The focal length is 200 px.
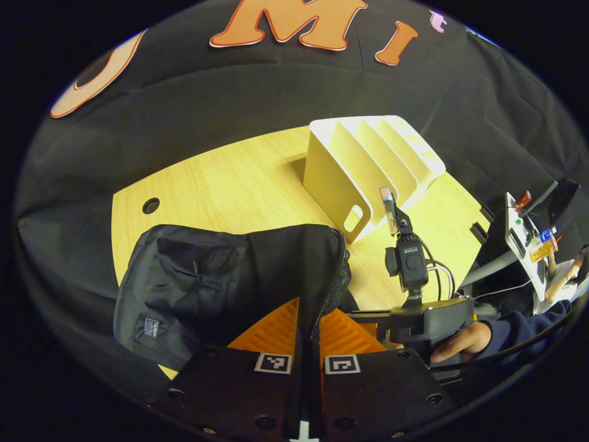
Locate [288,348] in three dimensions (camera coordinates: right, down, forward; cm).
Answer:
(-0.4, 6.8, 7.4)

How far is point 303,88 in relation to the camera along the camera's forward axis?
48.0cm

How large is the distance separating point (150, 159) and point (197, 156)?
0.161 meters

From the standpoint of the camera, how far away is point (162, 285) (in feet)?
0.835

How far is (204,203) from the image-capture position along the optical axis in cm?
44.4

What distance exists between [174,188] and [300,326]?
527 millimetres

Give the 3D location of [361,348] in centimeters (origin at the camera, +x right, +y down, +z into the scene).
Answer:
(3.1, 6.9, 7.1)

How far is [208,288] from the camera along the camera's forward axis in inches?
10.60

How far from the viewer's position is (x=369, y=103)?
22.85 inches

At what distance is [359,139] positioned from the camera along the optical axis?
44.9 cm

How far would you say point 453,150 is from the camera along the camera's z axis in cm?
70.6

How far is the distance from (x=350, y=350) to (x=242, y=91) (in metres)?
0.592

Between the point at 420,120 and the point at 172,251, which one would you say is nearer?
the point at 172,251

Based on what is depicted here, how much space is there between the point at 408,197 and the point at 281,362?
46.1cm

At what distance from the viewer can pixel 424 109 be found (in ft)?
2.016

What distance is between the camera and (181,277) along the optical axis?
0.272 meters

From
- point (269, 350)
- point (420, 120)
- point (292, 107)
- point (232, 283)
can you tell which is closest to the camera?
point (269, 350)

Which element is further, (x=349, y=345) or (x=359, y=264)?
(x=359, y=264)

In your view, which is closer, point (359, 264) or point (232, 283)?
point (232, 283)

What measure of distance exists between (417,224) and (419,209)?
0.238ft

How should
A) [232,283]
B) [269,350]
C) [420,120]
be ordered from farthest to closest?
1. [420,120]
2. [232,283]
3. [269,350]

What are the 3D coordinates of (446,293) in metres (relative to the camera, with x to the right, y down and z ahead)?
(0.387, 0.212, 0.358)

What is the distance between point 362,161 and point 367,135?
0.113 metres
